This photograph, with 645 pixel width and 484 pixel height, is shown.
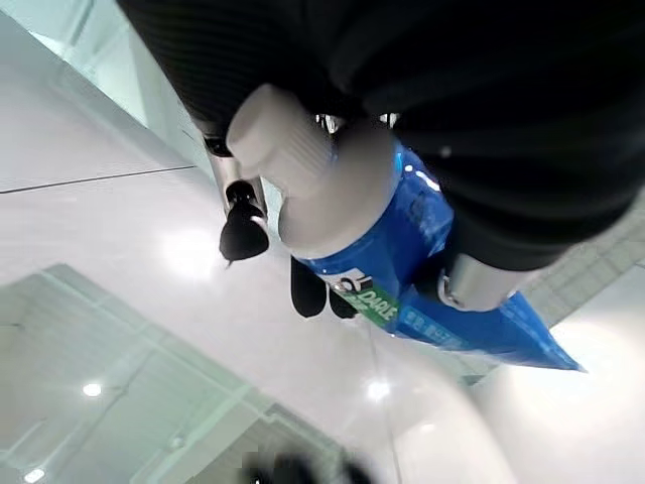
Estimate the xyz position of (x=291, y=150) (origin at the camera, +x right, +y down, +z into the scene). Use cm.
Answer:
(-0.9, -2.9, 8.1)

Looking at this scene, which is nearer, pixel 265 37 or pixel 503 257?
pixel 265 37

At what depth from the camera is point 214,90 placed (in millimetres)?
75

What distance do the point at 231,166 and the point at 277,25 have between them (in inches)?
2.65

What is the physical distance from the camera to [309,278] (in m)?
0.145

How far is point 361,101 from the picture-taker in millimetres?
71

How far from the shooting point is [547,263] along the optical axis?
0.089m

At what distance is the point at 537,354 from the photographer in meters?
0.186

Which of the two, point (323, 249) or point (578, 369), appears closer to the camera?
point (323, 249)

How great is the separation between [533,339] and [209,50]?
201 millimetres

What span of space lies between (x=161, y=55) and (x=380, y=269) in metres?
0.084

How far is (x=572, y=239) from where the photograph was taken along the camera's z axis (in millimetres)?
73

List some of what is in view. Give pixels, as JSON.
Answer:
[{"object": "firm cap", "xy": [292, 160]}]

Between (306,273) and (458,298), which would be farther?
(306,273)

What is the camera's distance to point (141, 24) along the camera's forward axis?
6.5 centimetres

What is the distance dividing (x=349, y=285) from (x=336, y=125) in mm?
55

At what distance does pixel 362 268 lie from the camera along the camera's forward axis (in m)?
0.109

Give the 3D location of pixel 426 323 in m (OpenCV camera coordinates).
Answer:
(0.044, 0.027, 0.139)
